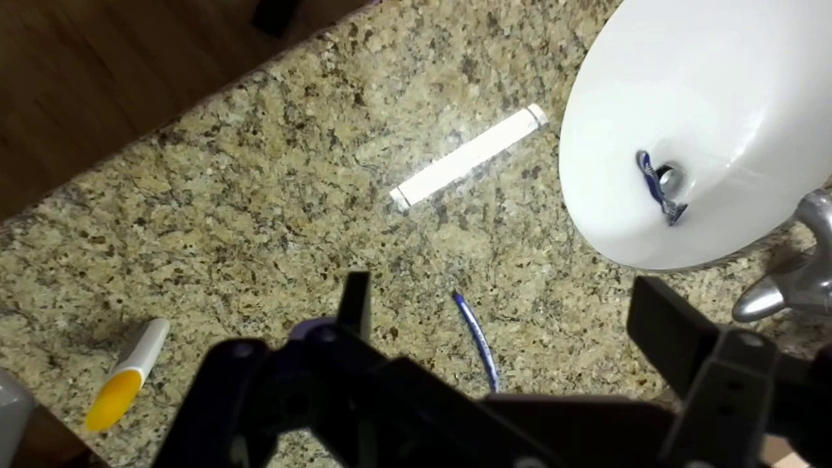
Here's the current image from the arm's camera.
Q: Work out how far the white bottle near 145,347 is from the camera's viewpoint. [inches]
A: Measured from the camera, the white bottle near 145,347 is 14.9 in away.
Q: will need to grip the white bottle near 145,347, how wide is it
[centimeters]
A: The width across the white bottle near 145,347 works out to 2.5 cm.
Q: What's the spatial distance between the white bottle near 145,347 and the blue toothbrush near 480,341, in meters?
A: From the white bottle near 145,347 to the blue toothbrush near 480,341 it is 0.317 m.
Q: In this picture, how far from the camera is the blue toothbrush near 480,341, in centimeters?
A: In this image, the depth of the blue toothbrush near 480,341 is roughly 51.5 cm.
